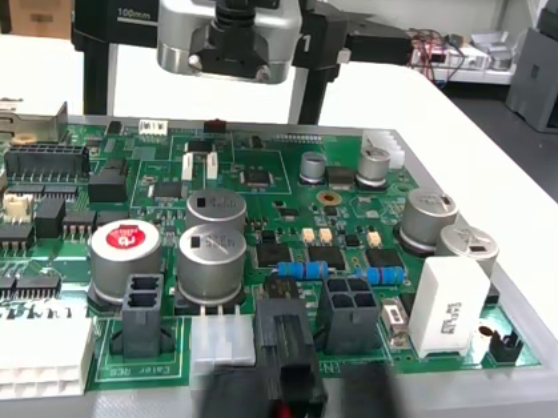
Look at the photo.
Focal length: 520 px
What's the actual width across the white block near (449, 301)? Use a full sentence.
A gripper closing on the white block near (449, 301) needs an opening of about 0.017 m.

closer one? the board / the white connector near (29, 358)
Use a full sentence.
Comparing how far the board and the white connector near (29, 358) are from the camera, the nearer is the white connector.

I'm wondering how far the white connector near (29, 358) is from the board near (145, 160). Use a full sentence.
Measured point to point, the board near (145, 160) and the white connector near (29, 358) are 0.112 m apart.

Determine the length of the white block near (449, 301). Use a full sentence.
The estimate for the length of the white block near (449, 301) is 0.025 m.

